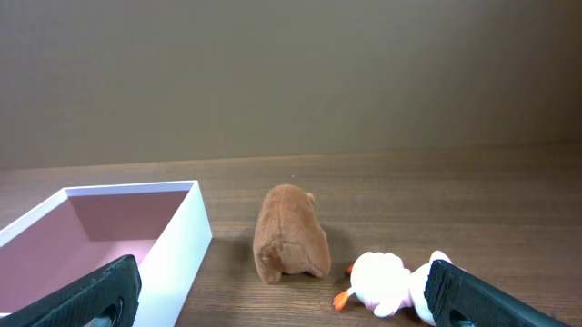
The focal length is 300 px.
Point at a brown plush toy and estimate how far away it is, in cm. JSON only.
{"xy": [289, 244], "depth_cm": 30.0}
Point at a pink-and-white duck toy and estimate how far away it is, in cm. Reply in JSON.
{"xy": [386, 287], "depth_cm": 26.4}
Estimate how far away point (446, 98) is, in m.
0.562
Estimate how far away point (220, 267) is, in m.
0.358
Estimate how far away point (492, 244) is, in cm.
34.8
